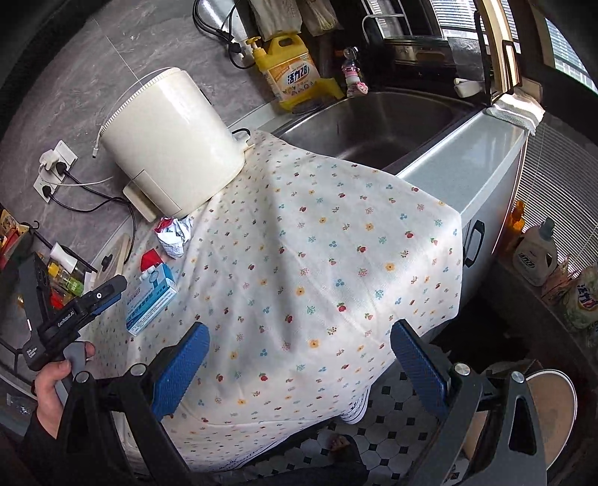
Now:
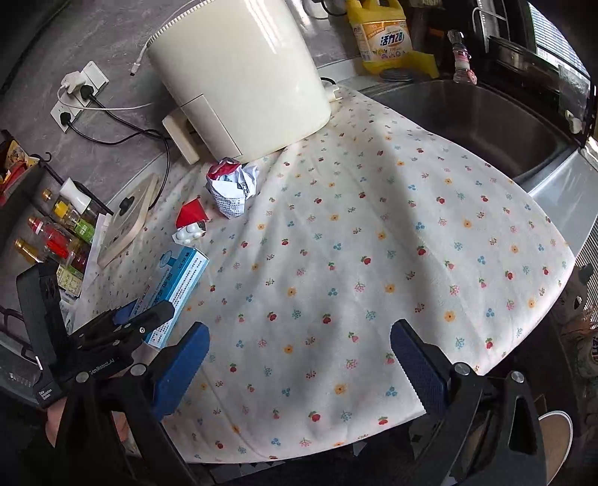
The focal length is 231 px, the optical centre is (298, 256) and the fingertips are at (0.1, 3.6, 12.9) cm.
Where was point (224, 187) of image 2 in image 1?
[167, 236]
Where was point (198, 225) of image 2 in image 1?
[155, 267]
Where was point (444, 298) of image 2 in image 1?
[296, 279]
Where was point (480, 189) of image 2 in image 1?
[340, 188]
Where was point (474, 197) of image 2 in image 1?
[332, 197]
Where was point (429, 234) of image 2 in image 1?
[288, 237]
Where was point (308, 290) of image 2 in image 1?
[216, 295]
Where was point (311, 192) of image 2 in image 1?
[224, 228]
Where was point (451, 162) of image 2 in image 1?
[320, 175]
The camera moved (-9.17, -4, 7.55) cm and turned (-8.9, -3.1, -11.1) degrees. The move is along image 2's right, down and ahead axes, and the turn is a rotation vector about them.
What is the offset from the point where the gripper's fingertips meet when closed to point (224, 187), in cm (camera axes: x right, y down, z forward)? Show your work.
Same point in image 1: (167, 236)
Lens distortion: too large to triangulate
Depth by eye ≈ 24.0 cm
Right of the camera ≈ -8.3 cm
Down from the camera ≈ -7.7 cm
From the fingertips = (right, down, depth) - fingertips = (-8.3, -7.7, 24.0) - (0.1, 3.6, 12.9) = (-8.4, -11.3, 11.1) cm
Is that point where the fingertips would close? no
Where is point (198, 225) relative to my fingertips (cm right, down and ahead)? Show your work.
Same point in image 1: (155, 267)
Lens distortion: too large to triangulate
Depth by eye ≈ 25.9 cm
Right of the camera ≈ -12.2 cm
Down from the camera ≈ -3.7 cm
From the fingertips = (right, down, depth) - fingertips = (-12.2, -3.7, 25.9) - (0.1, 3.6, 12.9) = (-12.3, -7.3, 13.0) cm
Is that point where the fingertips would close? no
